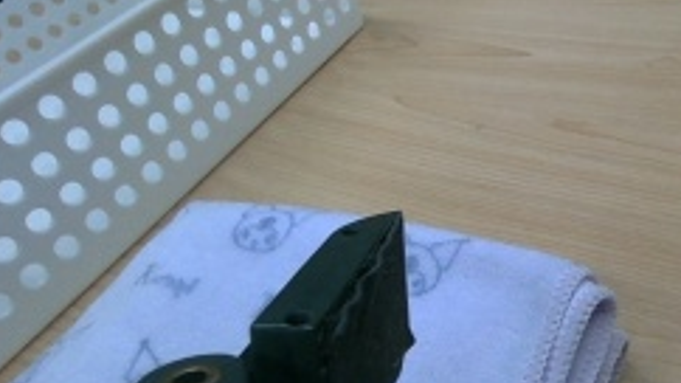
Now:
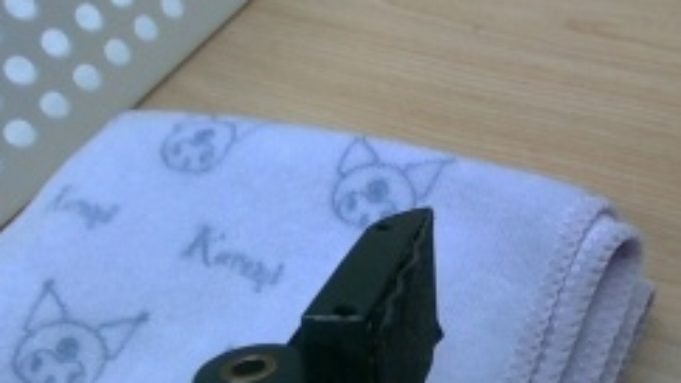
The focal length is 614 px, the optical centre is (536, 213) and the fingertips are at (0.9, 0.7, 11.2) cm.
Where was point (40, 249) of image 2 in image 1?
[136, 314]
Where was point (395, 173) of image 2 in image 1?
[423, 250]
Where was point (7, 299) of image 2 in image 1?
[111, 355]
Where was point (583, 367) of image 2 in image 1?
out of view
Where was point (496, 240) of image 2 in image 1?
[505, 302]
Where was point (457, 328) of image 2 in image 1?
[476, 369]
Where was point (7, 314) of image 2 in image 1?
[111, 367]
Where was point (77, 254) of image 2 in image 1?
[166, 318]
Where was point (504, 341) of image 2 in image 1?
[513, 378]
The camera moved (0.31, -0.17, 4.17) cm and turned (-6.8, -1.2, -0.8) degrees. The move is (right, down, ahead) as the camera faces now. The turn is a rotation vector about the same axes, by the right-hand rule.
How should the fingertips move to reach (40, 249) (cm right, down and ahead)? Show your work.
Same point in image 1: (136, 314)
Lens distortion: small
Corrected for the turn = (136, 314) rotated by (6.8, 1.2, 0.8) degrees = (158, 234)
Parallax in x = 158 - 40 = 118 px
Pixels from centre = 158 - 536 = -378 px
Depth = (focal length * move right - pixels from centre * move ahead) / parallax = (614 * 0.31 - (-378) * 4.17) / 118 = (190.34 - (-1576.26)) / 118 = 1766.6 / 118 = 15.0 cm
Right of the camera ~ -12.3 cm
Down from the camera ~ 0.9 cm
Offset = (right, down, depth) - fingertips = (-12.3, 0.9, 15.0) - (0.9, 0.7, 11.2) = (-13.2, 0.2, 3.8) cm
Between the fingers? no
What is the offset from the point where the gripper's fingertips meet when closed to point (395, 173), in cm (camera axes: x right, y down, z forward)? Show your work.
Same point in image 1: (423, 250)
Lens distortion: small
Corrected for the turn = (423, 250) rotated by (6.8, 1.2, 0.8) degrees = (436, 176)
Parallax in x = 436 - 395 = 41 px
Pixels from centre = 436 - 536 = -100 px
Depth = (focal length * move right - pixels from centre * move ahead) / parallax = (614 * 0.31 - (-100) * 4.17) / 41 = (190.34 - (-417)) / 41 = 607.34 / 41 = 14.8 cm
Right of the camera = (x - centre x) * depth / focal length = (395 - 536) * 14.8 / 614 = -3.4 cm
Down from the camera = (y - centre y) * depth / focal length = (173 - 213) * 14.8 / 614 = -1.0 cm
Offset = (right, down, depth) - fingertips = (-3.4, -1.0, 14.8) - (0.9, 0.7, 11.2) = (-4.3, -1.7, 3.6) cm
Between the fingers? no
